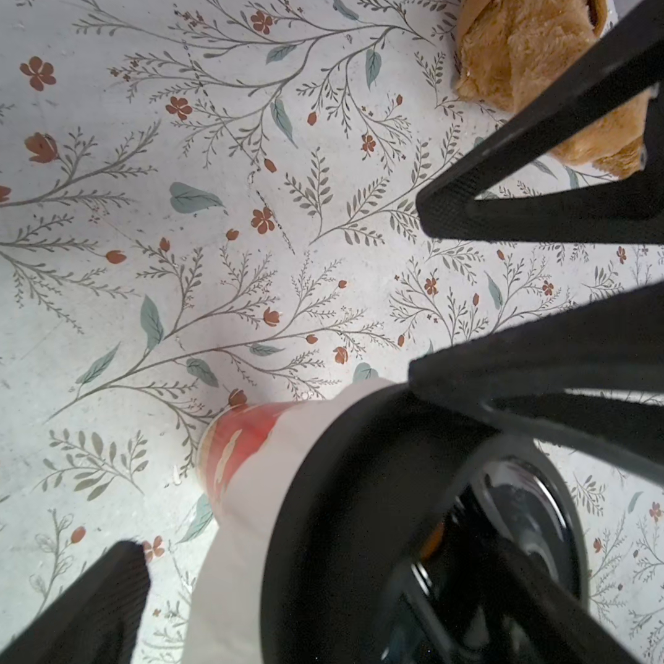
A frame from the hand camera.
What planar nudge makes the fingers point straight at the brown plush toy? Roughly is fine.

Right 15 cm / up 14 cm

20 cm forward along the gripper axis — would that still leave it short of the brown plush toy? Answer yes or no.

Yes

